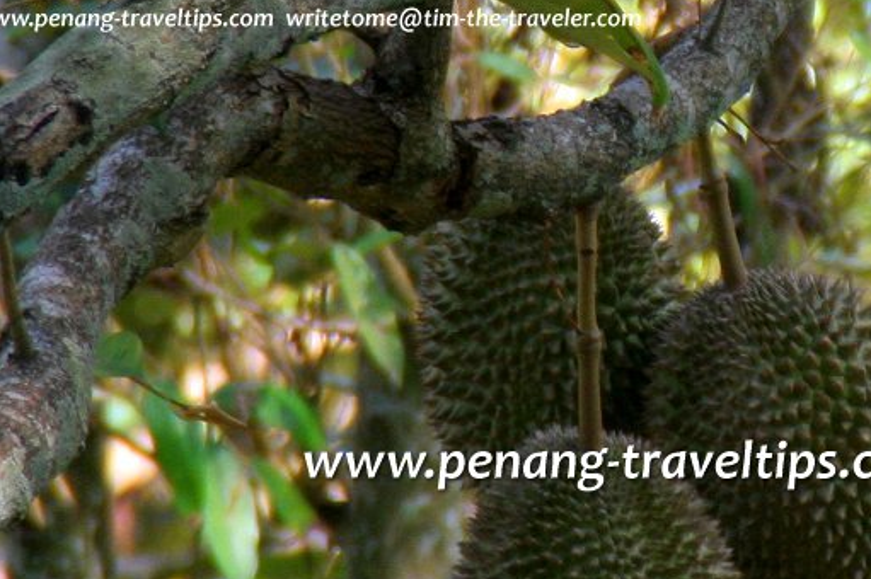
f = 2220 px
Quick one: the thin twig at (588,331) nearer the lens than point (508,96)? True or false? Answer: true
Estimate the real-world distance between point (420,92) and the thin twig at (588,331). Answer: 212 mm
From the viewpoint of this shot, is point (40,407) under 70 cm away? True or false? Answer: false
